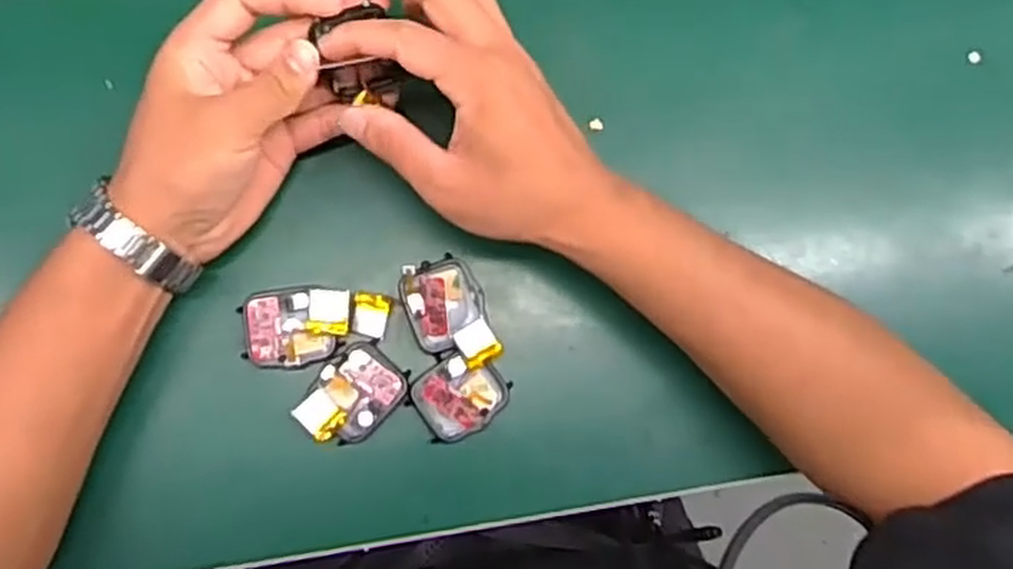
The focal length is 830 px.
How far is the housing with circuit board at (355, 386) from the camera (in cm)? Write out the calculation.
Edge pixels: (387, 358), (311, 437)
True span ≈ 5.5 cm
Span in pixels = √((387 - 311)² + (437 - 358)²) = 110 px
Distance = focal length × true span / span in pixels = 830 × 5.5 / 110 = 41.5 cm
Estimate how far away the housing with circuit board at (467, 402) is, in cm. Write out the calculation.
Edge pixels: (434, 440), (510, 382)
True span ≈ 4.9 cm
Span in pixels = √((510 - 434)² + (440 - 382)²) = 96 px
Distance = focal length × true span / span in pixels = 830 × 4.9 / 96 = 42.4 cm
